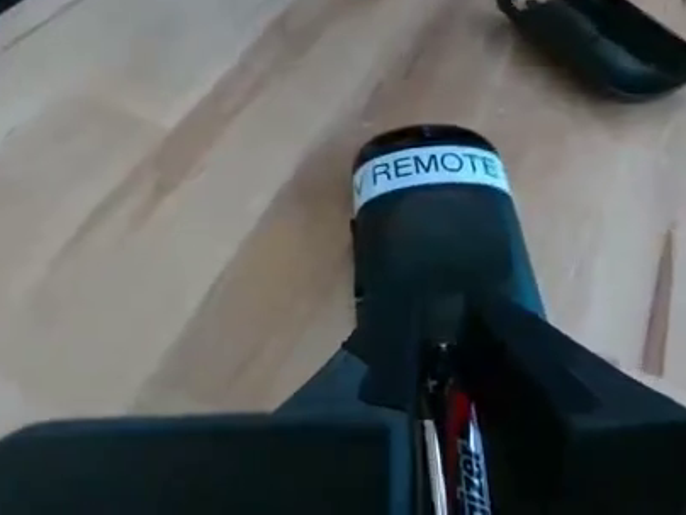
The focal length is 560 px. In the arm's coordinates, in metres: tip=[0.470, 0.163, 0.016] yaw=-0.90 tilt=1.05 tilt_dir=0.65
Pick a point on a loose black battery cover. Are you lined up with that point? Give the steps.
Loose black battery cover: pixel (605, 34)
Where the gripper would land, going straight down: (443, 357)
Error right in the image ≈ 0.059 m
Error up in the image ≈ 0.111 m
Image right, in the arm's axes = (cos(yaw), sin(yaw)) = (cos(-0.90), sin(-0.90)) = (0.622, -0.783)
Image up, in the arm's axes = (-sin(yaw), cos(yaw)) = (0.783, 0.622)
Move = error right × image right + error up × image up = 0.059 × (0.622, -0.783) + 0.111 × (0.783, 0.622) = (0.124, 0.023) m
New position = tip + move = (0.470, 0.163) + (0.124, 0.023) = (0.594, 0.186) m
Distance to move = √(0.124² + 0.023²) = 0.126 m
Lined up (within 0.02 m)? 0.126 ≥ 0.02, so no
